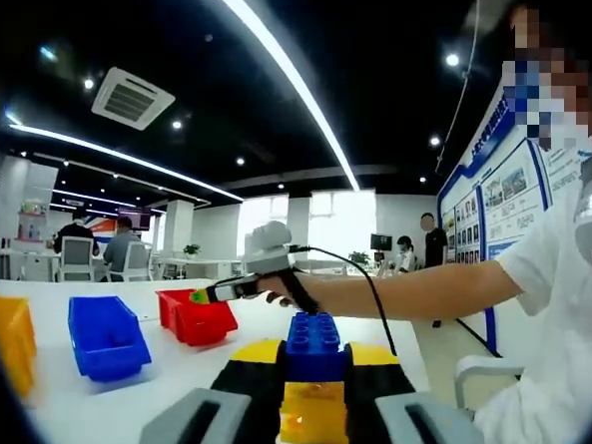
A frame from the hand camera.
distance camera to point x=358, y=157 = 377 centimetres.
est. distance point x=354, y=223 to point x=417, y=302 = 468 centimetres.
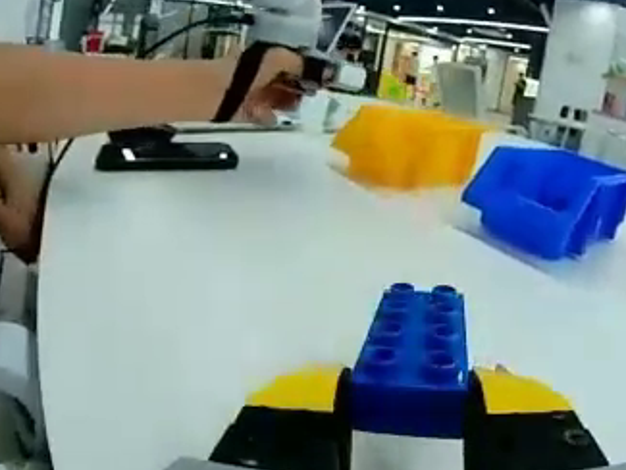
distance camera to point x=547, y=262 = 30 centimetres.
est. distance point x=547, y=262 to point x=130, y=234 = 34 centimetres.
